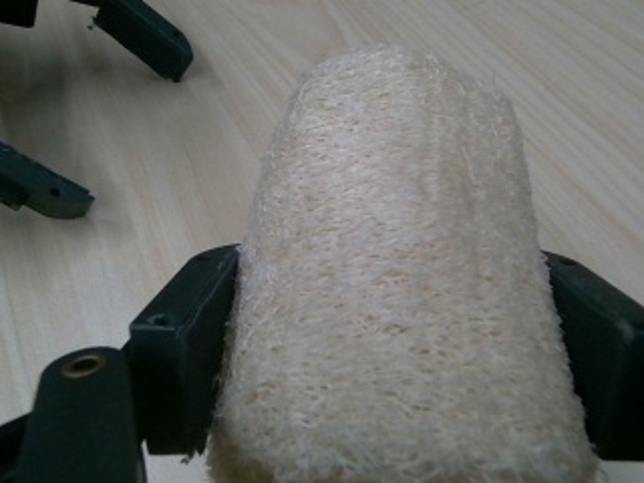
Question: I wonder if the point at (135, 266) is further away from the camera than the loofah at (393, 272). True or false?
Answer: true

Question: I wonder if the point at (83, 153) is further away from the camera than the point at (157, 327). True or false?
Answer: true

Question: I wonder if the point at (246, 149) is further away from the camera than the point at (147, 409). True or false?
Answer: true

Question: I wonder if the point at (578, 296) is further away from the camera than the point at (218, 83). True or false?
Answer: false

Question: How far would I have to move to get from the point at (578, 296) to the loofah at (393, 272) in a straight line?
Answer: approx. 37 mm

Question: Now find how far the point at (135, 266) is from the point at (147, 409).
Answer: approx. 110 mm

